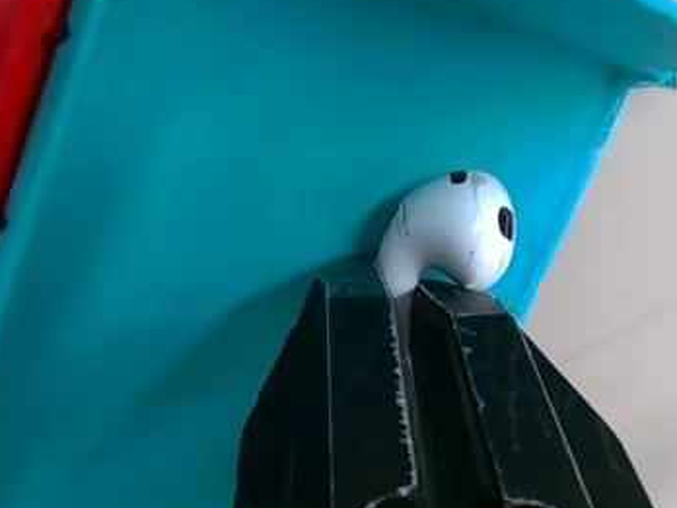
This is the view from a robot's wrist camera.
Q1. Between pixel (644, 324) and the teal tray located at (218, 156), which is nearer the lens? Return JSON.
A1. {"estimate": "teal tray located at (218, 156)"}

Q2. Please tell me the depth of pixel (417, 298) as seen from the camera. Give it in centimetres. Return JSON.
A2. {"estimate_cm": 8.9}

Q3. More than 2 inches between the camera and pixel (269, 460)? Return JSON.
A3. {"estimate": true}

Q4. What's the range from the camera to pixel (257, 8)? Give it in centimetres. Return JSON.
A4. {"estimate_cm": 8.9}

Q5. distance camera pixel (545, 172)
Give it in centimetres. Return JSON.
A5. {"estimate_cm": 11.7}

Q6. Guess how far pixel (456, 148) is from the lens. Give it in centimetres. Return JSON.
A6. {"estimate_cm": 10.8}

